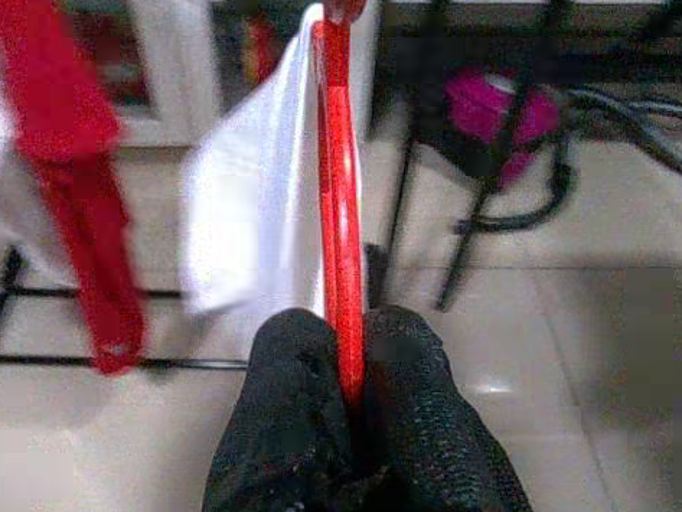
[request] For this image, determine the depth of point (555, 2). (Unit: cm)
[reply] 54.8 cm or so.
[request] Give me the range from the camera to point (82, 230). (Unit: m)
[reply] Its depth is about 0.507 m.
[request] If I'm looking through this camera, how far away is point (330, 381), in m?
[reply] The depth is 0.072 m.
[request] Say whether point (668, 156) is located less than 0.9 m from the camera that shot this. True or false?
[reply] False.
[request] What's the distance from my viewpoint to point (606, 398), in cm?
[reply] Roughly 90.8 cm.
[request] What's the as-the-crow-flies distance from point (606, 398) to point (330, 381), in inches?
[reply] My estimate is 37.6 in.
